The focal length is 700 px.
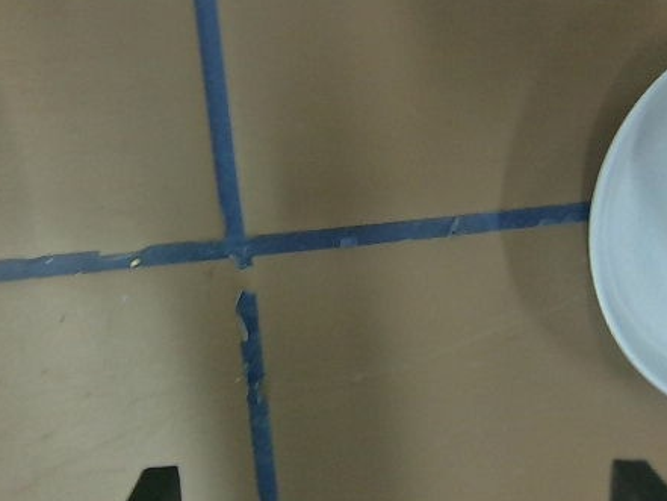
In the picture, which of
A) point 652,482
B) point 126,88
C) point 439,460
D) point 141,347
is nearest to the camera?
point 652,482

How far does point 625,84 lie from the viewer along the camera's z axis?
0.343 m

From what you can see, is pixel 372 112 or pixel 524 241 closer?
pixel 372 112

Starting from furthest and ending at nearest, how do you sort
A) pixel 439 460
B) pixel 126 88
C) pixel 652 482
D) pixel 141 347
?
pixel 439 460 → pixel 141 347 → pixel 126 88 → pixel 652 482

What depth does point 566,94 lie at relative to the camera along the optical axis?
340 millimetres

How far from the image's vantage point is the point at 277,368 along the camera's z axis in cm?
34.7

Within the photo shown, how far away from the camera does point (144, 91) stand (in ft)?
1.033

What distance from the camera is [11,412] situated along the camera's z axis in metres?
0.335

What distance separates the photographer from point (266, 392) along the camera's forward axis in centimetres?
34.9

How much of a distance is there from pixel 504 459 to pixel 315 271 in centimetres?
14.4

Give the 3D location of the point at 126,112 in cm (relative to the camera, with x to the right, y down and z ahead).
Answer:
(-9.4, -6.2, 31.6)

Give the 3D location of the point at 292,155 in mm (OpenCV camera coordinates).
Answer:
(-19, -45, 329)

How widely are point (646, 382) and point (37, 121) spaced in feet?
1.085

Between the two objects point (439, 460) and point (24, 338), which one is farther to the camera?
point (439, 460)

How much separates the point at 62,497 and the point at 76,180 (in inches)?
6.12

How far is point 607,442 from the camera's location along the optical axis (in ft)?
1.240

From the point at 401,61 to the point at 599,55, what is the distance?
98 millimetres

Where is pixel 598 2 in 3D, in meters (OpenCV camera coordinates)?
(0.127, -0.119, 0.333)

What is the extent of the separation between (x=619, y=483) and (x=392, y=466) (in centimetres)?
23.3

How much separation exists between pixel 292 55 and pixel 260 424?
18.0cm

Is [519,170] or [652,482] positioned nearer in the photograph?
[652,482]

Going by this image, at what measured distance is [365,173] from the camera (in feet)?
1.098

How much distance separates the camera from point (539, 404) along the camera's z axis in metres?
0.369
